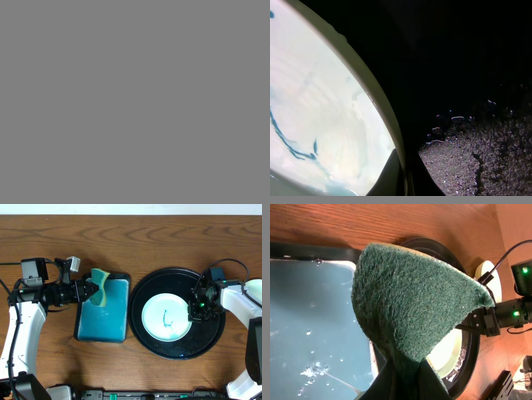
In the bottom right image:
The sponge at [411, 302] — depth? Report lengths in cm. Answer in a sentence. The camera is separated from the sponge at [411, 302] by 8.1 centimetres.
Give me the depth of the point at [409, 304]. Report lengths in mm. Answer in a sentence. From where the picture was taken, the point at [409, 304] is about 81 millimetres away.
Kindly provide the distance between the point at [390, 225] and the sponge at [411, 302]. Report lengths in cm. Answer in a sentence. Measured in 3D, the distance from the point at [390, 225] to the sponge at [411, 302] is 32.2 centimetres.
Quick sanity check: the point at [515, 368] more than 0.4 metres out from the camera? Yes.
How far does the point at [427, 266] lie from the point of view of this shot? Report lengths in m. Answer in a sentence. The point at [427, 266] has a depth from the camera of 0.081 metres.
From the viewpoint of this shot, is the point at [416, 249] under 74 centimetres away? Yes.
